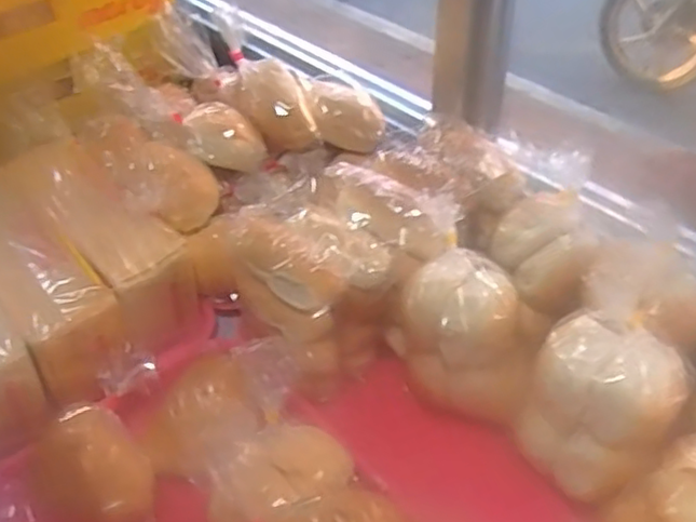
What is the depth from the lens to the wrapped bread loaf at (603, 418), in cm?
58.7
